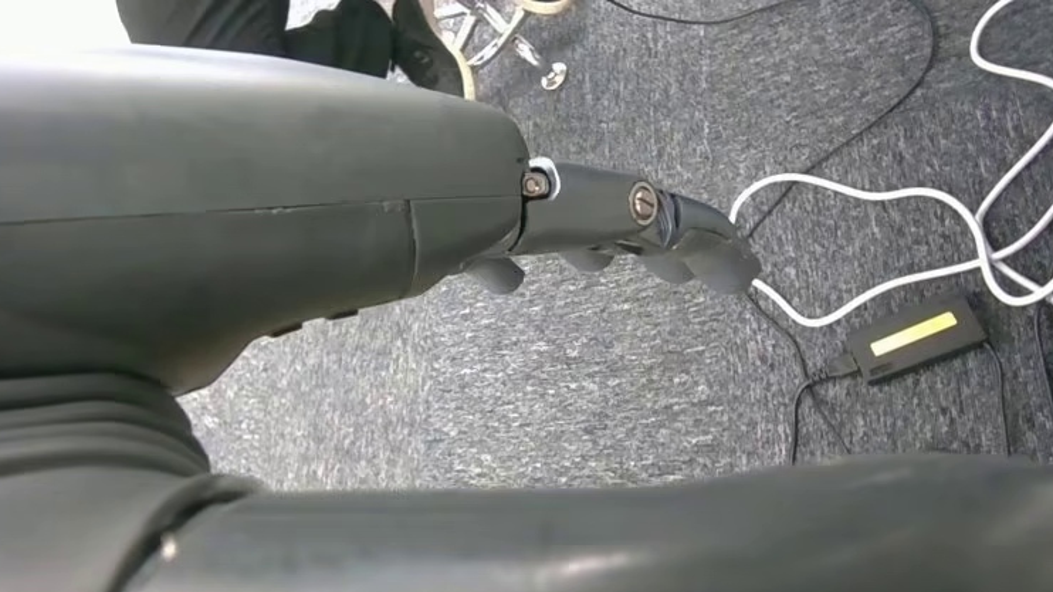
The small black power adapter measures 4cm across.
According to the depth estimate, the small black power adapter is 44cm from the camera.
